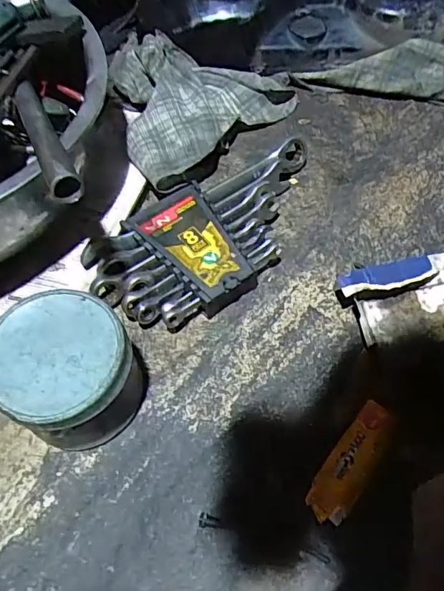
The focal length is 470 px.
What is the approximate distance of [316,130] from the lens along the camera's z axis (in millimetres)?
590

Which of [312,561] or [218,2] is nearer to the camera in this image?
[312,561]

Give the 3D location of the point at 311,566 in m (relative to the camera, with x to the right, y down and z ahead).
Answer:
(0.075, 0.227, 0.392)

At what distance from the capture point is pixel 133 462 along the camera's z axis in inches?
15.60

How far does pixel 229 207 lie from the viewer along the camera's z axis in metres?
0.494

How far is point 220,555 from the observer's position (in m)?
0.390

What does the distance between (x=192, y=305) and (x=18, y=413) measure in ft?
0.579

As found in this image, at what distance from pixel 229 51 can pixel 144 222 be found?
0.275 meters

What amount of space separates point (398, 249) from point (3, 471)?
43.9cm

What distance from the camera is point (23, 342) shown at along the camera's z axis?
35.3cm

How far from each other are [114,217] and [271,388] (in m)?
0.241

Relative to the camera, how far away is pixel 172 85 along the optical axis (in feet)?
1.793

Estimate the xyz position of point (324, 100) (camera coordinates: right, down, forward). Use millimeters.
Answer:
(137, -259, 623)

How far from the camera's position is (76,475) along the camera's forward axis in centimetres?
38.5

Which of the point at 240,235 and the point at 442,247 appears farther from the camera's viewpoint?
the point at 442,247

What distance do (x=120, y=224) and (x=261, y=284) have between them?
0.156m

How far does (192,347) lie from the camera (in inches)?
17.60

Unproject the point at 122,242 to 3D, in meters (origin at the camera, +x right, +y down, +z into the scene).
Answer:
(-0.100, -0.053, 0.468)

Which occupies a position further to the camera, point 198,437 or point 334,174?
point 334,174

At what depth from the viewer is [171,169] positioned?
0.502 meters

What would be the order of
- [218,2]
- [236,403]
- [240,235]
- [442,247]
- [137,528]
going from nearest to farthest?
[137,528] → [236,403] → [240,235] → [442,247] → [218,2]

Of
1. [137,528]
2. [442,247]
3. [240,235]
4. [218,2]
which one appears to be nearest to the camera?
[137,528]

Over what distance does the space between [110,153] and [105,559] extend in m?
0.403
